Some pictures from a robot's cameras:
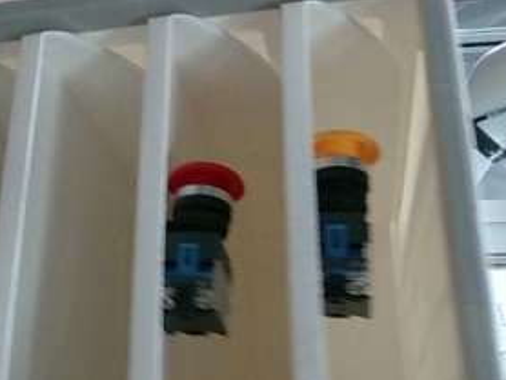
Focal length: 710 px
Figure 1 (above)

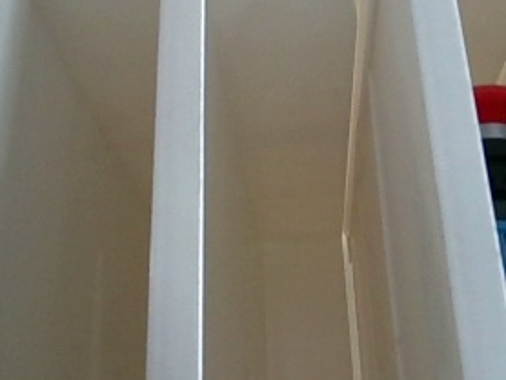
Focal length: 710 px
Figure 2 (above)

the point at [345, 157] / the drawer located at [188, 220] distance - 18.8 centimetres
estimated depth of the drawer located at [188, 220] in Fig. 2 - 16.2 centimetres
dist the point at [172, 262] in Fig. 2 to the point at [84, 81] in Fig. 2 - 15.3 centimetres
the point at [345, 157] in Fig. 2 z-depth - 33.9 centimetres
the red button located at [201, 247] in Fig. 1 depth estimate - 31.6 centimetres
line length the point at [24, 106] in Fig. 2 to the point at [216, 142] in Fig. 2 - 6.8 centimetres
